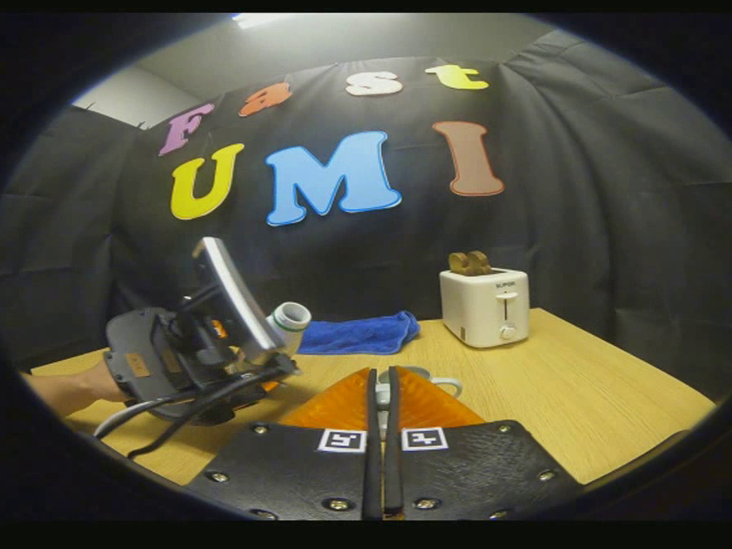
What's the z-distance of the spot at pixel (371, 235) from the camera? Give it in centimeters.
Around 58.9 cm
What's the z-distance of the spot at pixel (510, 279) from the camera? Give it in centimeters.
Around 37.9 cm
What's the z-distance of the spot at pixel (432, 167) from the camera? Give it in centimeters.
Around 54.7 cm
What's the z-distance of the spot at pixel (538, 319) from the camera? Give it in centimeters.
Around 49.6 cm
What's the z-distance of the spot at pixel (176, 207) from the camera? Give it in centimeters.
Around 62.3 cm
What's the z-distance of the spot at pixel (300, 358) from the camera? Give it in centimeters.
Around 45.6 cm
